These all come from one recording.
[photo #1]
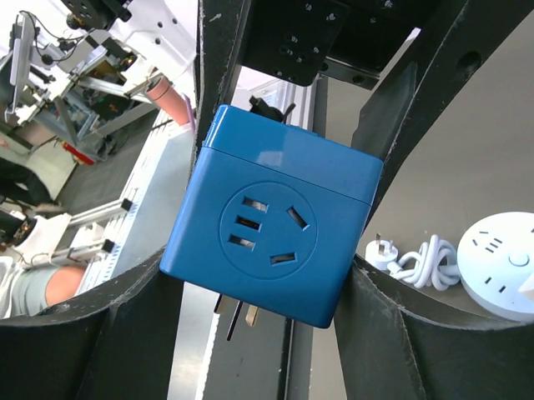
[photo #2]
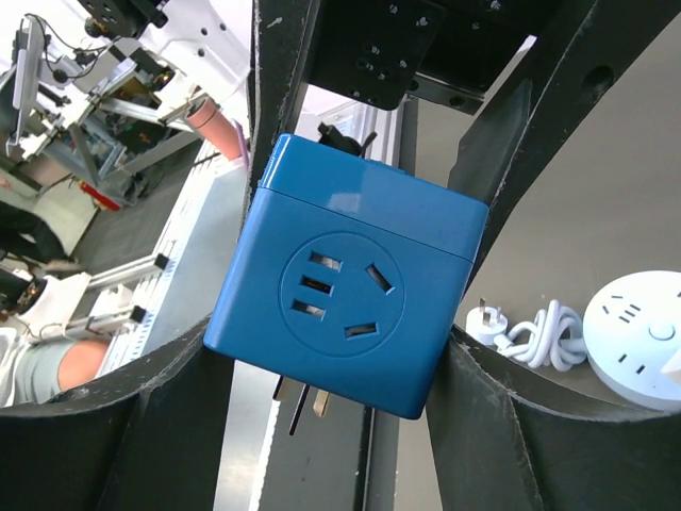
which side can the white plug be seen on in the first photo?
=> right
